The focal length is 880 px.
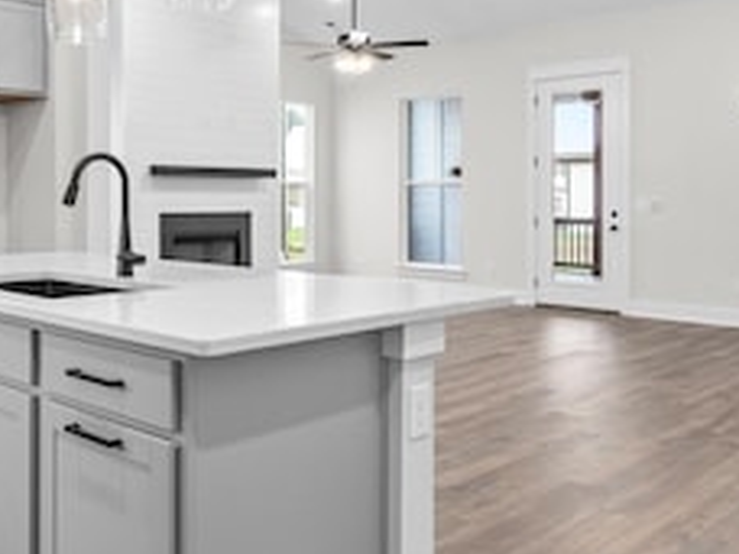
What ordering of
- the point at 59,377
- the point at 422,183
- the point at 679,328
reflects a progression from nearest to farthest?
the point at 59,377 < the point at 679,328 < the point at 422,183

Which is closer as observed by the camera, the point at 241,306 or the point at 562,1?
the point at 241,306

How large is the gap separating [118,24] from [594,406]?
367cm

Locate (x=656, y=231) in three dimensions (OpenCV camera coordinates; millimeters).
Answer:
(2494, -454, 8379)

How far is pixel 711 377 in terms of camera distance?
19.2 feet

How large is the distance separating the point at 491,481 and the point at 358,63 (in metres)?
4.20

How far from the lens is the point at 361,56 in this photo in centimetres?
698

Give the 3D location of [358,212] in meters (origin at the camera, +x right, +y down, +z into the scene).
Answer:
(-0.20, -0.80, 10.46)

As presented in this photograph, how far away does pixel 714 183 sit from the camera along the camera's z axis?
8.04 meters

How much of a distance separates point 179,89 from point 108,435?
4.68 m

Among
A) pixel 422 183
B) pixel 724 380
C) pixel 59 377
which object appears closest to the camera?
pixel 59 377

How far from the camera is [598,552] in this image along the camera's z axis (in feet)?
10.1

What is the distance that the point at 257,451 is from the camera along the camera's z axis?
1.75 metres

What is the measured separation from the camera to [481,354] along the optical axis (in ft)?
21.2

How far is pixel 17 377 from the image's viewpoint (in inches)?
79.5

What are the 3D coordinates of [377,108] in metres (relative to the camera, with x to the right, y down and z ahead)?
(0.03, -1.98, 10.16)

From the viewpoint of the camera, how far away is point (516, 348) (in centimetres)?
675

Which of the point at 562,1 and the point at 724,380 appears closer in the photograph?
the point at 724,380

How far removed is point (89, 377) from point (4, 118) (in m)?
4.28

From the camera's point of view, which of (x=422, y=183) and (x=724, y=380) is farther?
(x=422, y=183)

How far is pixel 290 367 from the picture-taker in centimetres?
181

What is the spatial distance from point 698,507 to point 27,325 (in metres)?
2.62

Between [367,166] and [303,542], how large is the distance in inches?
341
